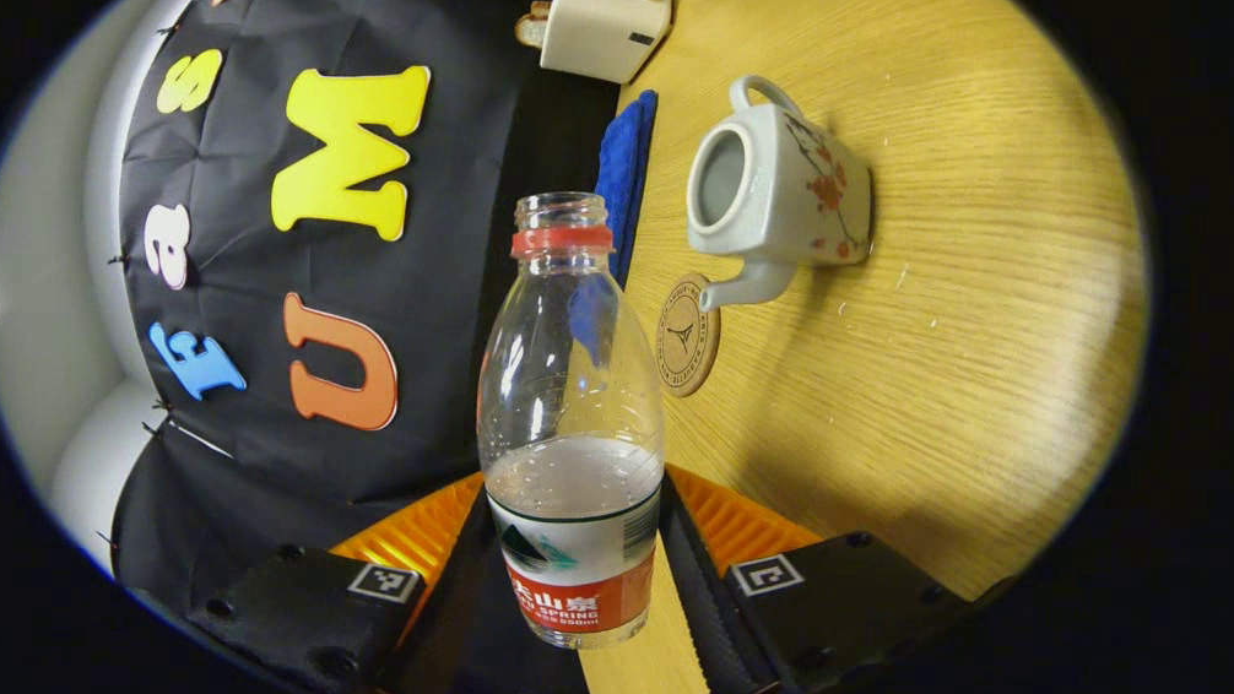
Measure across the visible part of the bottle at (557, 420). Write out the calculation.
Real span ≈ 4.9 cm
Opposite edges: (477, 420), (661, 420)
Span in pixels = 661 − 477 = 184 px
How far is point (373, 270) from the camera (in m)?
0.61
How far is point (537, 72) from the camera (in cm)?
51.6
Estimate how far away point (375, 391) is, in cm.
66.6
